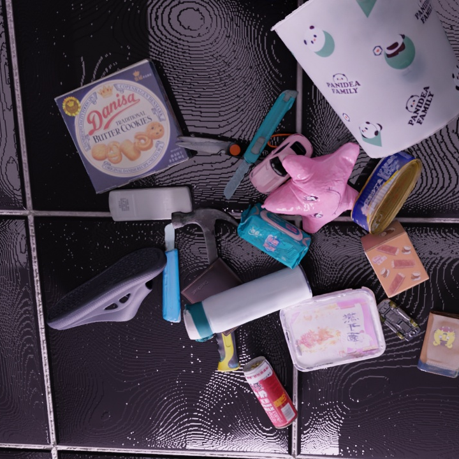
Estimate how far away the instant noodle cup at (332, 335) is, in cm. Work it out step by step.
Edges: (286, 341), (380, 319)
True size parallel to the image plane ≈ 17.7 cm
Size in the image = √((380 - 286)² + (341 - 319)²) = 97 px
Focal length ≈ 580 px
Depth = focal length · true size / size in the image = 580 · 17.7 / 97 = 105.8 cm
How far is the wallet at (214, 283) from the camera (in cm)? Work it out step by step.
Edges: (191, 303), (230, 268)
True size parallel to the image plane ≈ 9.6 cm
Size in the image = √((230 - 191)² + (303 - 268)²) = 52 px
Depth = focal length · true size / size in the image = 580 · 9.6 / 52 = 107.1 cm
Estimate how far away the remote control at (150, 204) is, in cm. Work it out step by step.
Edges: (108, 206), (192, 202)
True size parallel to the image plane ≈ 15.2 cm
Size in the image = √((192 - 108)² + (206 - 202)²) = 84 px
Depth = focal length · true size / size in the image = 580 · 15.2 / 84 = 105.0 cm
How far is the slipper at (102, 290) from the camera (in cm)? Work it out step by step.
Edges: (50, 327), (164, 252)
True size parallel to the image plane ≈ 25.1 cm
Size in the image = √((164 - 50)² + (327 - 252)²) = 136 px
Depth = focal length · true size / size in the image = 580 · 25.1 / 136 = 107.0 cm
